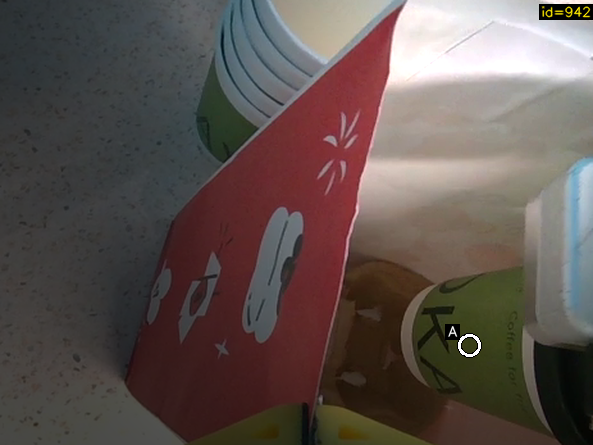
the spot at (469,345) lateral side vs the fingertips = right
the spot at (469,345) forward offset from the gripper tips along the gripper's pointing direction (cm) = 10.6
